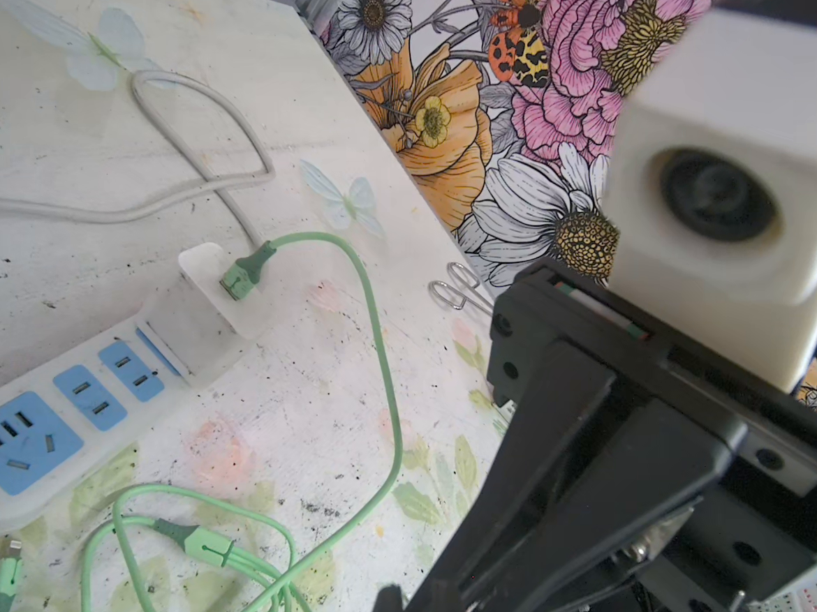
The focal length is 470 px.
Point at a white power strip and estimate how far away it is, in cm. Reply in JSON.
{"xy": [19, 445], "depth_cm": 20.8}
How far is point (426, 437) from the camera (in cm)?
44.2
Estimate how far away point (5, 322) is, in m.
0.249
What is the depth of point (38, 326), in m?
0.259
